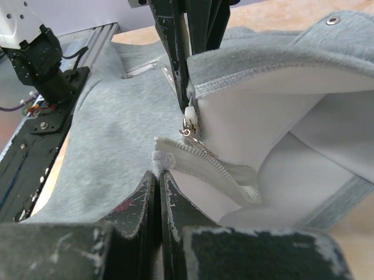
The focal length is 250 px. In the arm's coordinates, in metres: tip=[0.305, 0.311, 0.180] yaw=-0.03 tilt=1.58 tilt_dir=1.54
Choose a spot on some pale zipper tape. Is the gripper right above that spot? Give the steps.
Pale zipper tape: pixel (166, 158)
Spot straight below the gripper: (159, 176)
Error right in the image ≈ 0.007 m
Error up in the image ≈ 0.006 m
Image right, in the arm's axes = (cos(yaw), sin(yaw)) = (cos(-0.03), sin(-0.03)) = (1.000, -0.030)
Image up, in the arm's axes = (-sin(yaw), cos(yaw)) = (0.030, 1.000)
Move = error right × image right + error up × image up = 0.007 × (1.000, -0.030) + 0.006 × (0.030, 1.000) = (0.007, 0.006) m
New position = tip + move = (0.305, 0.311) + (0.007, 0.006) = (0.312, 0.317) m
Length of the move = √(0.007² + 0.006²) = 0.009 m
Lined up (within 0.02 m)? 0.009 < 0.02, so yes
